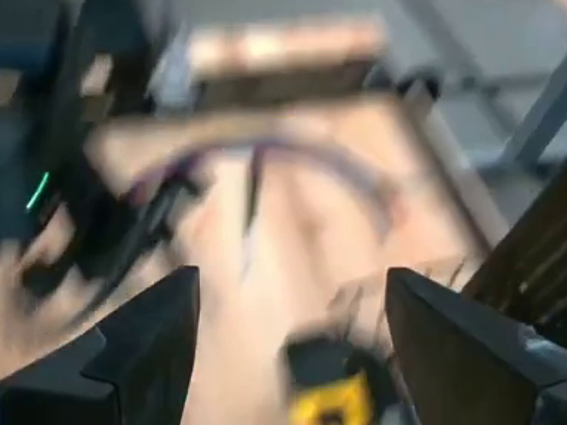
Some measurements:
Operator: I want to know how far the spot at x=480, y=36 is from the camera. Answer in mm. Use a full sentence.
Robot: Along the camera's viewing axis, the spot at x=480, y=36 is 2309 mm out.
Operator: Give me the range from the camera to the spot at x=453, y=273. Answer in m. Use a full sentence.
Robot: Seen from the camera, the spot at x=453, y=273 lies at a depth of 0.543 m.
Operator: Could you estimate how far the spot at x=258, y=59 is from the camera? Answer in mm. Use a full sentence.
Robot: The distance from the camera to the spot at x=258, y=59 is 738 mm.
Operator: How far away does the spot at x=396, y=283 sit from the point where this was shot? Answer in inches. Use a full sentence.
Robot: Looking through the camera, the spot at x=396, y=283 is about 4.0 in away.
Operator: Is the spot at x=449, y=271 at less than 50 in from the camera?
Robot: yes
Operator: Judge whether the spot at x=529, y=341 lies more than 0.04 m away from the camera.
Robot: yes
